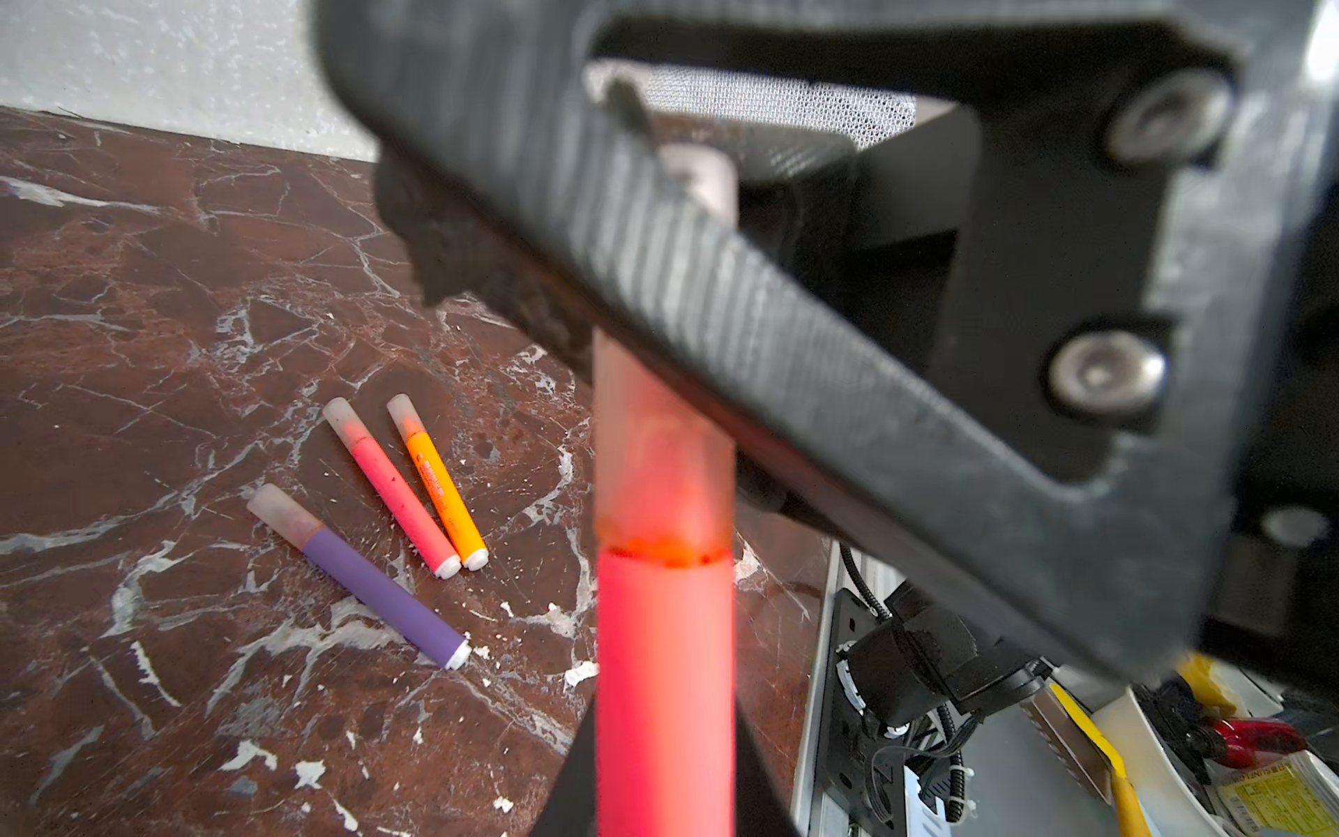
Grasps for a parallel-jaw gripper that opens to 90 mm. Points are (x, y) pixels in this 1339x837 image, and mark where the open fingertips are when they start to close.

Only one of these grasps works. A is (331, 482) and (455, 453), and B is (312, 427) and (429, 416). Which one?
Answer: A

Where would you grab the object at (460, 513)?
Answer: [[355, 500], [456, 473]]

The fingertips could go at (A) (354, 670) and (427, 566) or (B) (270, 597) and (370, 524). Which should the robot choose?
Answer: B

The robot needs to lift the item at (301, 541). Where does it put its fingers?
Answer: [[327, 610], [385, 561]]

